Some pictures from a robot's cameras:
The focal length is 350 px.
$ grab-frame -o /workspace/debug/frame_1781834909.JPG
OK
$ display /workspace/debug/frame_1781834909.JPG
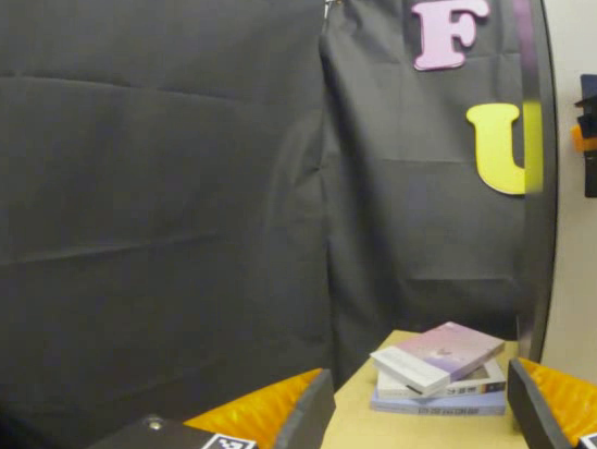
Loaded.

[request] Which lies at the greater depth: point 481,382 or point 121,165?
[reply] point 121,165
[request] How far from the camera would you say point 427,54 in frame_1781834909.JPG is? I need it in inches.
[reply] 40 inches
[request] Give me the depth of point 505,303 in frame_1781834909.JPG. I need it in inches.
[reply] 36 inches
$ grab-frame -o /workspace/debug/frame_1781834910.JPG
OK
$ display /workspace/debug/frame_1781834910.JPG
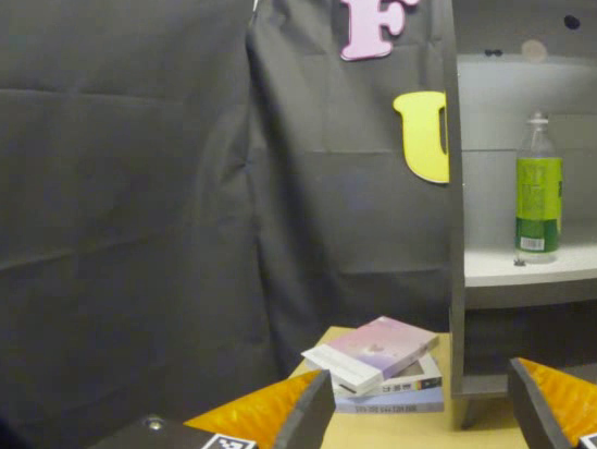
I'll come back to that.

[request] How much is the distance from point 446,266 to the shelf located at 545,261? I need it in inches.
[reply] 25 inches
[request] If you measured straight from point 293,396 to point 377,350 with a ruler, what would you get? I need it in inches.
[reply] 24 inches
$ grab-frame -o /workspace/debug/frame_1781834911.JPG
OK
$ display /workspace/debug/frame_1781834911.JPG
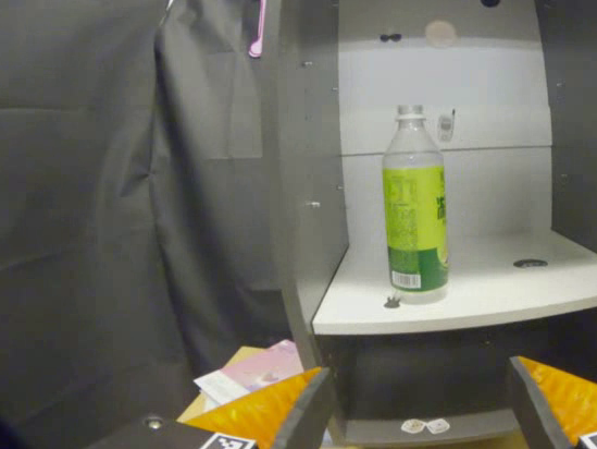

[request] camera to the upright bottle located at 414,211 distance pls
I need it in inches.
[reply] 12 inches
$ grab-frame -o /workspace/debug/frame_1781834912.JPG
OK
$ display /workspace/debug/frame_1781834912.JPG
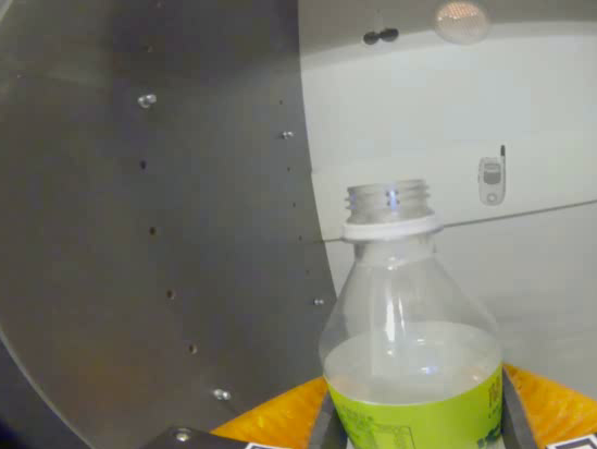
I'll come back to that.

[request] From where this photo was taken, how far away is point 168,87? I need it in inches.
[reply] 7 inches
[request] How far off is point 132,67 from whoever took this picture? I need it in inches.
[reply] 6 inches
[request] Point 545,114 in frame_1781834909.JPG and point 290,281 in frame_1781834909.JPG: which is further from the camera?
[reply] point 290,281 in frame_1781834909.JPG
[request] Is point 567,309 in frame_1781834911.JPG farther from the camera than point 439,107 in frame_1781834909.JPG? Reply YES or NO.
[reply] NO
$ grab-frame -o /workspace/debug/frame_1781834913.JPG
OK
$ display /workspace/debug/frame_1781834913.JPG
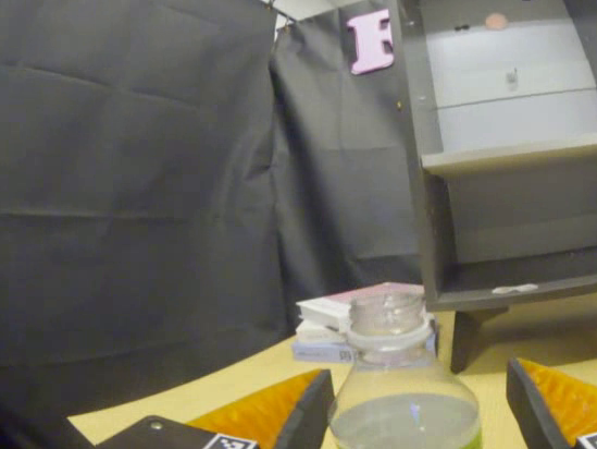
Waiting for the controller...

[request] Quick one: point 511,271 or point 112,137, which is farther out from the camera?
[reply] point 112,137
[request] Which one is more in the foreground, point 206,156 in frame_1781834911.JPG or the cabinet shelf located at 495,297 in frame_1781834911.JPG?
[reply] the cabinet shelf located at 495,297 in frame_1781834911.JPG
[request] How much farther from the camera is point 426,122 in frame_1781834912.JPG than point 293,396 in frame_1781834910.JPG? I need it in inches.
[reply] 7 inches
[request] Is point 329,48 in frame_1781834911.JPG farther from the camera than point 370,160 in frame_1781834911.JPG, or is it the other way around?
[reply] point 370,160 in frame_1781834911.JPG
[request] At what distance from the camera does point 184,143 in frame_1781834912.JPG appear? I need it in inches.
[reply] 7 inches
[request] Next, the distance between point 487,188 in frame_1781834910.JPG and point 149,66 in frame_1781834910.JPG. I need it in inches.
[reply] 38 inches
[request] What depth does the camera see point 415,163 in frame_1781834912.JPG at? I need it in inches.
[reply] 12 inches
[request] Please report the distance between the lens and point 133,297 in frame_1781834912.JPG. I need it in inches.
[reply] 6 inches
